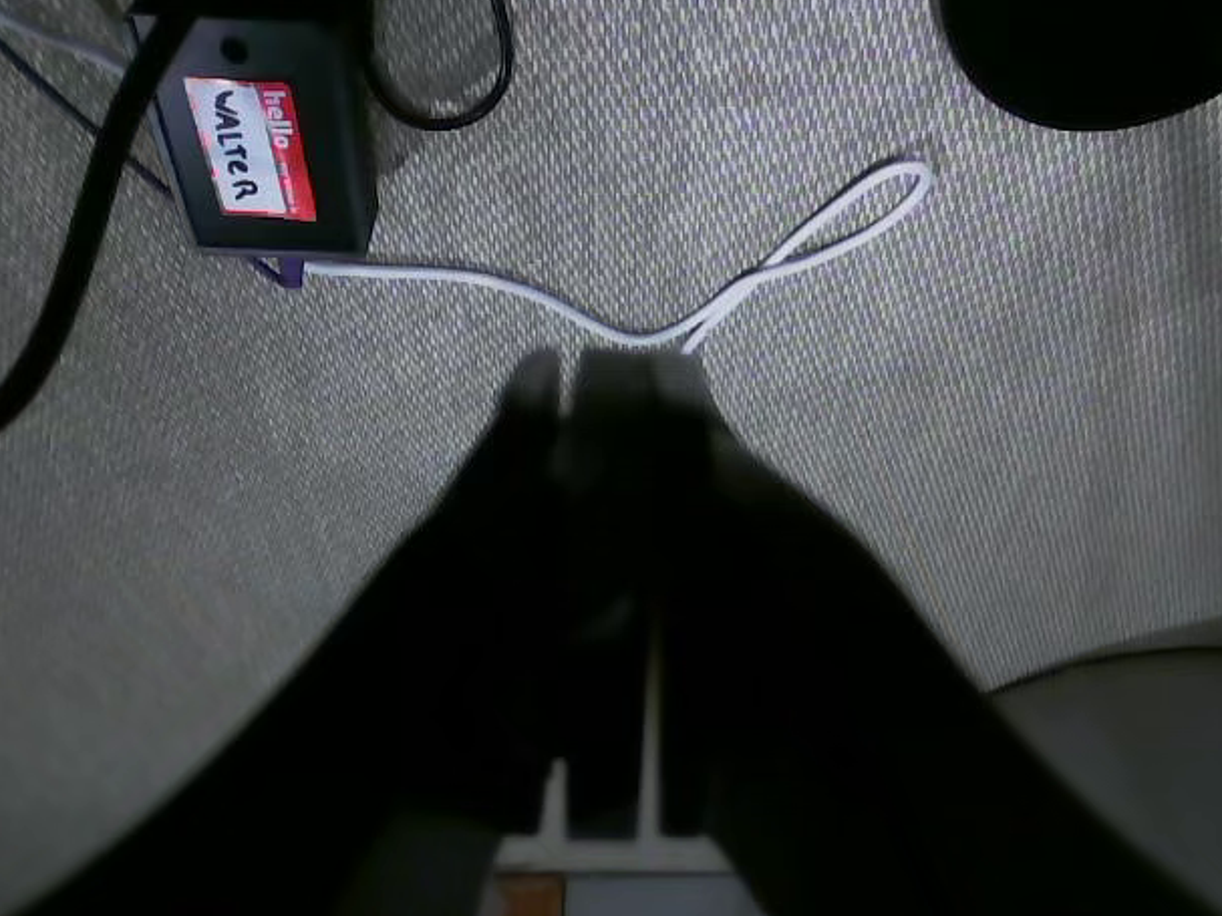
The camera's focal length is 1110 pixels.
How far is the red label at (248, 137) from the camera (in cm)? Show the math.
Actual size ≈ 7.0 cm
Endpoints: (236, 80), (265, 216)
Size in pixels = √((265 − 236)² + (216 − 80)²) = 139 px
Depth = focal length × actual size / size in pixels = 1110 × 7.0 / 139 = 55.9 cm
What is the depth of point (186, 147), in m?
0.546
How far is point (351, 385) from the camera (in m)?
0.769
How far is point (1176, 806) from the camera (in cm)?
103.3
